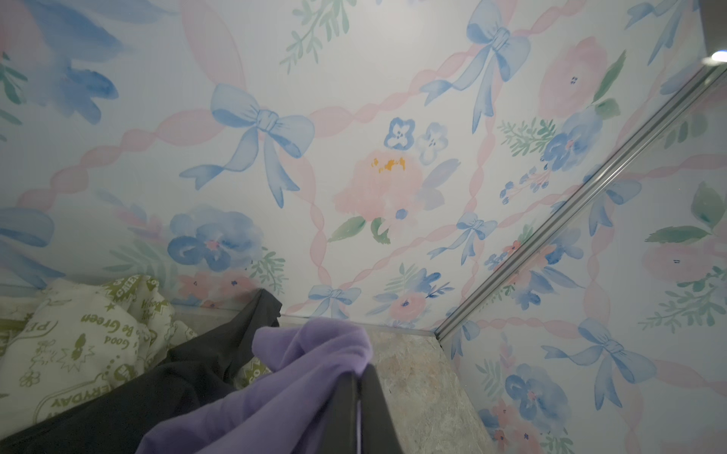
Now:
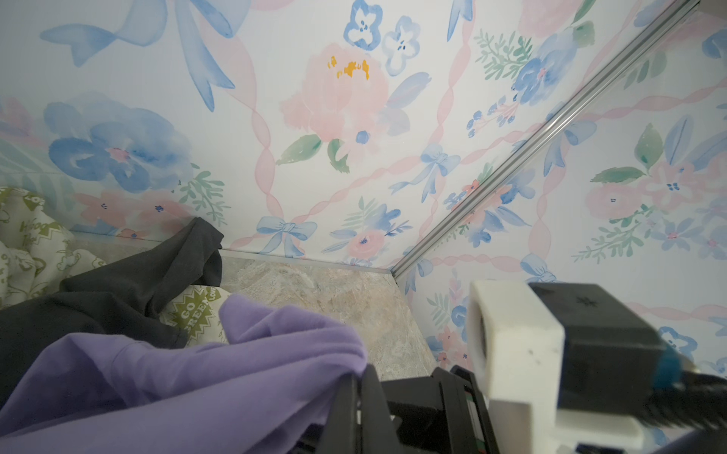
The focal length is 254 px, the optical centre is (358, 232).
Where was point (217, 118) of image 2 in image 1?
[284, 212]
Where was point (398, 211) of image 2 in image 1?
[438, 274]
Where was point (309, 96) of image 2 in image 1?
[356, 188]
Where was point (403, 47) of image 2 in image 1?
[434, 143]
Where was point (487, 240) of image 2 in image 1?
[537, 302]
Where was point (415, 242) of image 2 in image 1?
[458, 303]
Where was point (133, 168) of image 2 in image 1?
[220, 254]
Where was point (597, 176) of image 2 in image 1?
[652, 235]
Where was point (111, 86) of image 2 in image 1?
[216, 199]
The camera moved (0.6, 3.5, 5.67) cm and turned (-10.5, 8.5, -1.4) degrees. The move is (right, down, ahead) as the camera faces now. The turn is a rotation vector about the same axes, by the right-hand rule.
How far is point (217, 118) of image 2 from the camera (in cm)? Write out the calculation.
Match in image 1: (284, 212)
Lens distortion: small, but non-square pixels can throw off triangulation
Estimated depth ~ 37.2 cm
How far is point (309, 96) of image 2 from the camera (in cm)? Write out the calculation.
Match in image 1: (356, 188)
Lens distortion: small, but non-square pixels can throw off triangulation
Estimated depth ~ 40.4 cm
